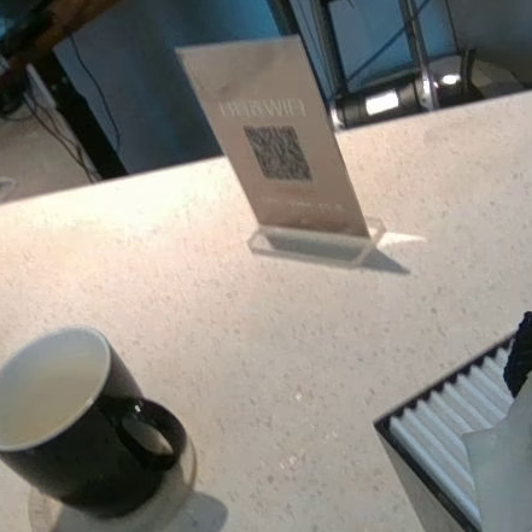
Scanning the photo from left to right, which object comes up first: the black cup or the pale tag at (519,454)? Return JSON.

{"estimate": "the black cup"}

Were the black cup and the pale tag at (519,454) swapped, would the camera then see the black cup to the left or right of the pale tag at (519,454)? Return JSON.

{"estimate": "right"}

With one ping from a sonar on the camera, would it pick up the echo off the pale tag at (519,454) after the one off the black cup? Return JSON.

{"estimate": "no"}

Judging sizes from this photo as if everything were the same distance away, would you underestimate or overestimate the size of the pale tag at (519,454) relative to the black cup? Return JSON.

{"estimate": "overestimate"}

